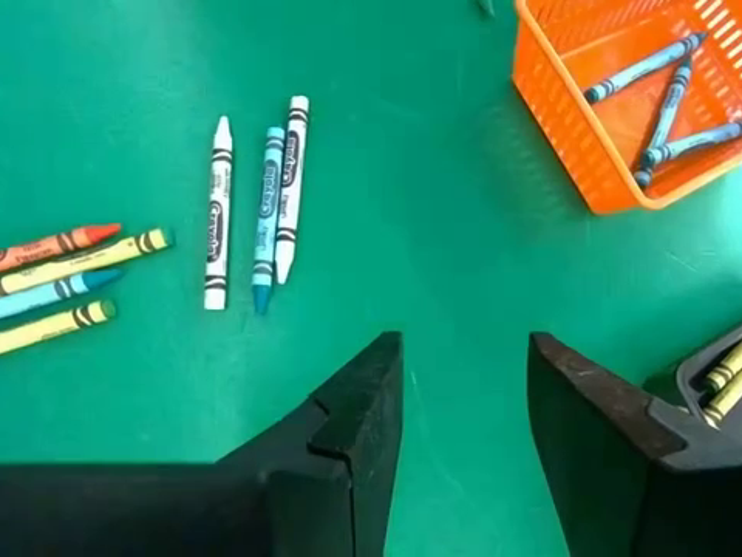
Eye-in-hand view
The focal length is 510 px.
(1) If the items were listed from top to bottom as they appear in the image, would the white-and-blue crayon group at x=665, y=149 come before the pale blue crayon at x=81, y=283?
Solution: Yes.
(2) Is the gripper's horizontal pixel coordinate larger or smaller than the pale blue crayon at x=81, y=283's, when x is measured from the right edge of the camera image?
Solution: Smaller.
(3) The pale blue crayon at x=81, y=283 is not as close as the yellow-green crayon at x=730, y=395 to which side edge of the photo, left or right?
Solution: Right.
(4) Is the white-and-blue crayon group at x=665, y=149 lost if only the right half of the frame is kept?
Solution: No.
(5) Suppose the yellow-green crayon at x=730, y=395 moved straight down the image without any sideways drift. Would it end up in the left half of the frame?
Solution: No.
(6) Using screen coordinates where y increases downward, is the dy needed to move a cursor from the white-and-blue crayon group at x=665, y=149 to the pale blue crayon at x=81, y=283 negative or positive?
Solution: Positive.
